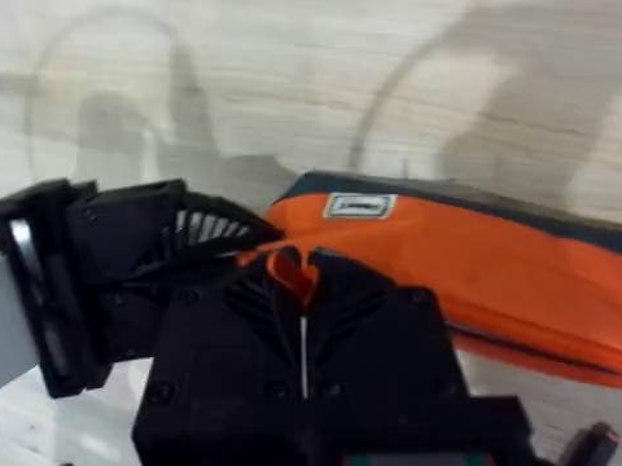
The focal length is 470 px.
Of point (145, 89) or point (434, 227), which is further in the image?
point (145, 89)

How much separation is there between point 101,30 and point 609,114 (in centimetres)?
33.1

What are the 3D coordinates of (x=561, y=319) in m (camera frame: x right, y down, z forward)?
(0.107, 0.037, 0.206)

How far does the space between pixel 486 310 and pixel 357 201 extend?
0.283 ft

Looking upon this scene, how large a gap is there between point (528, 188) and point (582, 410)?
5.56 inches

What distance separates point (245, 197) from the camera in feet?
1.091

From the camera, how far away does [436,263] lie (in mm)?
230

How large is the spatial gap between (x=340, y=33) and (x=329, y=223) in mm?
121

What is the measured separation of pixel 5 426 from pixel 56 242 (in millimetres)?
373

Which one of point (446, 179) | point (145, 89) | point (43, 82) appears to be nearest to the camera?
point (446, 179)

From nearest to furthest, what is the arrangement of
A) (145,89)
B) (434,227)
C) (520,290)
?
1. (520,290)
2. (434,227)
3. (145,89)

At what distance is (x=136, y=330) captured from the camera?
0.781 ft

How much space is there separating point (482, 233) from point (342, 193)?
7.7 cm

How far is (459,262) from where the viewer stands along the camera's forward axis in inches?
9.07

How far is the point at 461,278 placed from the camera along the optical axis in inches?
8.92

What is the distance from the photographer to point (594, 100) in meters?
0.252

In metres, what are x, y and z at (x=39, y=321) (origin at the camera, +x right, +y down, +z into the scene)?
(-0.127, 0.042, 0.219)

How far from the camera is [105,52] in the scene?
34.1 centimetres

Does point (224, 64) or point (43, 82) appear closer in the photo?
point (224, 64)

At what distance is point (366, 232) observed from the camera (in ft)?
0.783

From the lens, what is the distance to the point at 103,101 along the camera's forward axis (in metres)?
0.352

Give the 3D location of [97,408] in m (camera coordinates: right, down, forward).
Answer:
(-0.193, 0.160, 0.428)

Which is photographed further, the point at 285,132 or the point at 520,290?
the point at 285,132
